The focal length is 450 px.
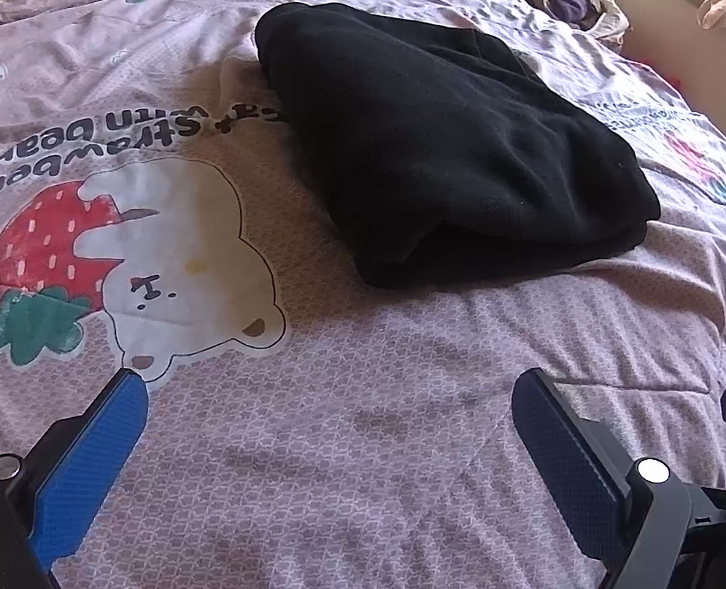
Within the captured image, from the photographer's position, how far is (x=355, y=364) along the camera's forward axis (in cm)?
17.4

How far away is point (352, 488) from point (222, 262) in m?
0.115

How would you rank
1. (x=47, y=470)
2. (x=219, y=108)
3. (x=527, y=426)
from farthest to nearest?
(x=219, y=108), (x=527, y=426), (x=47, y=470)

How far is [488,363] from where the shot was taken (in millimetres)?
184

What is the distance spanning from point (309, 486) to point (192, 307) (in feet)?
0.291

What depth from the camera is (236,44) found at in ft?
1.130

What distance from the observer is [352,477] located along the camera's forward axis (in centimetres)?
14.8

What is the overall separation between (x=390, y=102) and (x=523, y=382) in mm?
140

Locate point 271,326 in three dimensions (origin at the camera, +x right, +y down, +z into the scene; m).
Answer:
(-0.037, 0.013, 0.181)

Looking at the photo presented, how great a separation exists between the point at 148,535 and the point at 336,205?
6.04 inches

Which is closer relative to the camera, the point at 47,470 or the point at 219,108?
the point at 47,470

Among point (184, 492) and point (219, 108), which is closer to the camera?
point (184, 492)

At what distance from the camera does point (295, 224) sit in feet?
0.720

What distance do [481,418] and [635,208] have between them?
0.509 feet

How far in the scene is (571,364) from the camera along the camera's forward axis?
0.630 ft

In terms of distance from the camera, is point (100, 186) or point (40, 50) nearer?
point (100, 186)

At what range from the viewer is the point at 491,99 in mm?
236

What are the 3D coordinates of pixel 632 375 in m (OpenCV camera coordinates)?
(0.136, 0.044, 0.196)

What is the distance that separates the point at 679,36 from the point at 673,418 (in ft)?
5.887

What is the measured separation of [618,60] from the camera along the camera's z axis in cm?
54.9

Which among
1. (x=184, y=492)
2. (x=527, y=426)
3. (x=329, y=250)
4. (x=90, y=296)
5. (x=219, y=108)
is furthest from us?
(x=219, y=108)

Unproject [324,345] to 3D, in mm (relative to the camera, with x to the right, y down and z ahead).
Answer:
(-15, 20, 178)

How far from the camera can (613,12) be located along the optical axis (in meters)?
1.204
